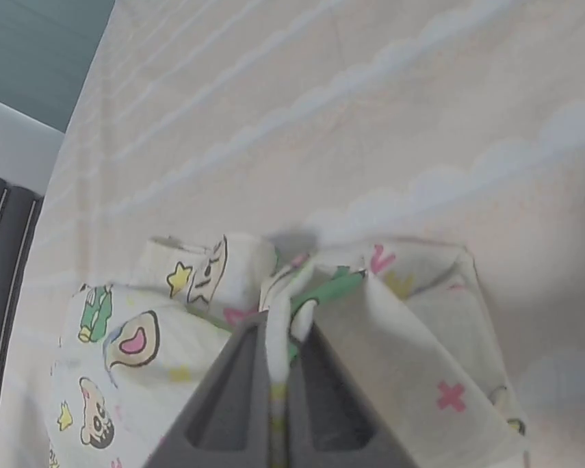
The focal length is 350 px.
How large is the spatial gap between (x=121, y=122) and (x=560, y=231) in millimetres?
467

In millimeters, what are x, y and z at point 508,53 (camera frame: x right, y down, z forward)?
(93, -70, 124)

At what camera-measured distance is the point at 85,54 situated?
4.851ft

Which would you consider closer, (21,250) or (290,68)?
(290,68)

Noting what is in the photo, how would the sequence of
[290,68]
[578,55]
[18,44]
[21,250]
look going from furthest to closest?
[21,250], [18,44], [290,68], [578,55]

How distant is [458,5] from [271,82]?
131mm

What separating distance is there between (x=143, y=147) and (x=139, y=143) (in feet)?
0.048

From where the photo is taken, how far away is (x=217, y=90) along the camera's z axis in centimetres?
27.3

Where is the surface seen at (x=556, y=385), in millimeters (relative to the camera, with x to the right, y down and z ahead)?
(81, 52, 98)

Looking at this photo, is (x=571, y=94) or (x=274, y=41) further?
(x=274, y=41)

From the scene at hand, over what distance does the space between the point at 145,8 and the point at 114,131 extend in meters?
0.346

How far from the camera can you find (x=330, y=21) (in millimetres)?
202

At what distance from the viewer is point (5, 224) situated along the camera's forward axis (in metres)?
1.586

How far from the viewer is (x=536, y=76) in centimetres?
11.5

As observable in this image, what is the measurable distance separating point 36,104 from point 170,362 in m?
2.294

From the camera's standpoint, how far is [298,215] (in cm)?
18.2

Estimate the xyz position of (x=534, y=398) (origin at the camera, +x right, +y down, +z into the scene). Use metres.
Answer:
(0.075, 0.056, 0.101)

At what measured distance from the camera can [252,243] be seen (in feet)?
0.472

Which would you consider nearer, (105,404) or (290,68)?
(105,404)

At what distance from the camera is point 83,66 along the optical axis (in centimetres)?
155.4

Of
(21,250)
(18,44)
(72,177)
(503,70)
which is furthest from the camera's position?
(21,250)

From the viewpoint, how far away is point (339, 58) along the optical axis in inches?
7.45

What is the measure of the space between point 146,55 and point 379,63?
41.9 cm
